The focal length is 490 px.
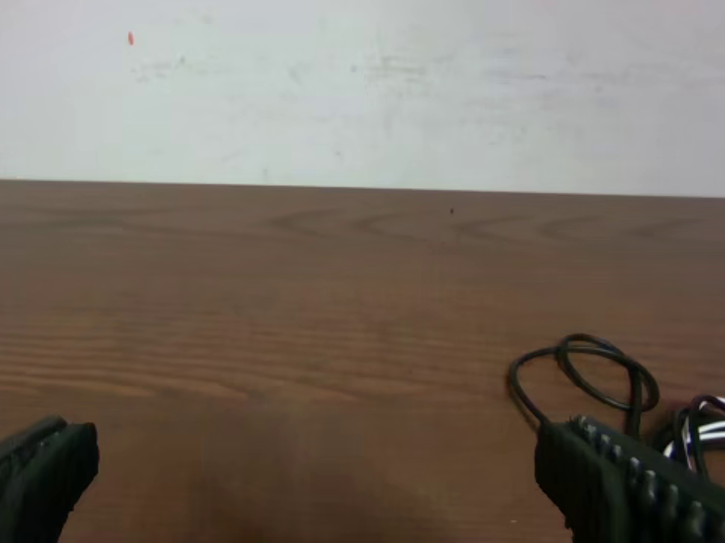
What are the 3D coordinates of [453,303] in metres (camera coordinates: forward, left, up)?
(0.421, -0.076, -0.027)

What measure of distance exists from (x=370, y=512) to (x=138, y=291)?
0.268 m

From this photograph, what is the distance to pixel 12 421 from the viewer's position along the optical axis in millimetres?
281

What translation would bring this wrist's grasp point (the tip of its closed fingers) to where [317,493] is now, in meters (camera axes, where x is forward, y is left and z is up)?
(0.167, 0.015, -0.086)

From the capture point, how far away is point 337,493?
0.862 ft

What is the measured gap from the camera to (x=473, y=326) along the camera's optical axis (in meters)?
0.397

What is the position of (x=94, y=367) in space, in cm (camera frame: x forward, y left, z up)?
(32.4, 18.6, -6.7)

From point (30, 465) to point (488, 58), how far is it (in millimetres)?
577

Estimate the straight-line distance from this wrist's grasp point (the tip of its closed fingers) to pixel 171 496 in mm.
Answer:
201

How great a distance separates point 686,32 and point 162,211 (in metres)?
0.601

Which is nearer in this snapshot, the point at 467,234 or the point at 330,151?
the point at 467,234

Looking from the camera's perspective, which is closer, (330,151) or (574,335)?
(574,335)

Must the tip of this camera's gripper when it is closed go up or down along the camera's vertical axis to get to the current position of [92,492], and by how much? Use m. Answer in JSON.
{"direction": "down", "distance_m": 0.084}

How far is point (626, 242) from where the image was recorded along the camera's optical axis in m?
0.538

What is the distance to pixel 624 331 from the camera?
0.406 metres

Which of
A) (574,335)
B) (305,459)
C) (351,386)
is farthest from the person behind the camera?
(574,335)

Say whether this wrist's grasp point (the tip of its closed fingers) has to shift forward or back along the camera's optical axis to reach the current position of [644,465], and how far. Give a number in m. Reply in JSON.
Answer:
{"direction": "back", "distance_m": 0.018}

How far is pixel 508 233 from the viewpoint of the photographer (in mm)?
538

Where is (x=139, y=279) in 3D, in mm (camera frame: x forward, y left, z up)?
(419, 198, -7)

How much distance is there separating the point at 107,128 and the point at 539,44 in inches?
19.57

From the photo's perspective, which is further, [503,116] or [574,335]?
[503,116]

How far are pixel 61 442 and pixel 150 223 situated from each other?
18.29 inches

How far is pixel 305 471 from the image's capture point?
27.2 cm

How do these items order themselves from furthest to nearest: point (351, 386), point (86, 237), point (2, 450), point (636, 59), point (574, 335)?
1. point (636, 59)
2. point (86, 237)
3. point (574, 335)
4. point (351, 386)
5. point (2, 450)

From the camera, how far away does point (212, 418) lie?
29.7cm

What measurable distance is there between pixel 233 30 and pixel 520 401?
0.456 m

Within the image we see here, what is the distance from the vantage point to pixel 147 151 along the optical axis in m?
0.569
